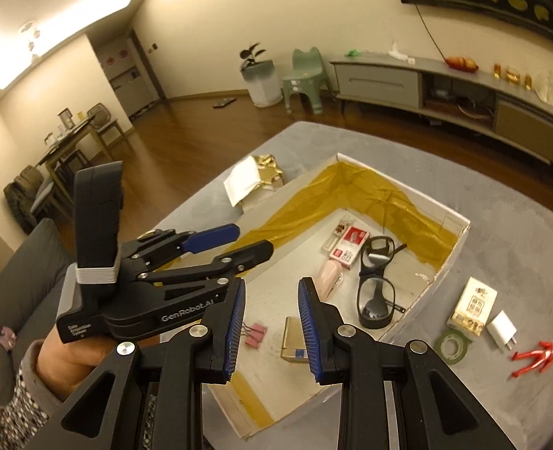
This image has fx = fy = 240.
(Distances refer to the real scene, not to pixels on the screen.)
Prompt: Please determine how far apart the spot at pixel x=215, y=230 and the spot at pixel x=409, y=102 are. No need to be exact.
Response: The distance is about 1523 mm.

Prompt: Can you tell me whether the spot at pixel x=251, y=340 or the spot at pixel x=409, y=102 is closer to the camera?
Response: The spot at pixel x=251, y=340 is closer to the camera.

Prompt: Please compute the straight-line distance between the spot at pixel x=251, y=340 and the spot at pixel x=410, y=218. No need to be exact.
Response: It's about 276 mm.

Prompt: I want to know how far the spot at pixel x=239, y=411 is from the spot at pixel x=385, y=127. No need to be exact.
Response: Around 1696 mm.

